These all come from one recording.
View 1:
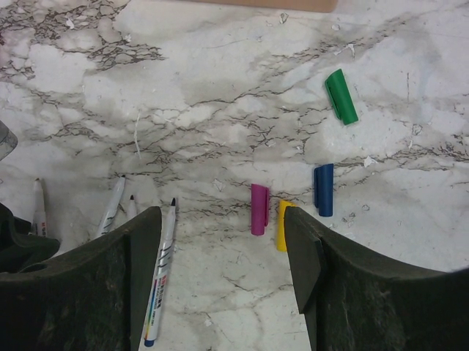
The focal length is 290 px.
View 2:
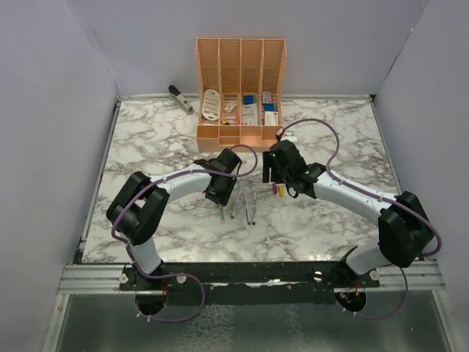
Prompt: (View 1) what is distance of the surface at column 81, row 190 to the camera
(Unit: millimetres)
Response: 260 mm

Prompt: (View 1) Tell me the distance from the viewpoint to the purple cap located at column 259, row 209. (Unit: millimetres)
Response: 232 mm

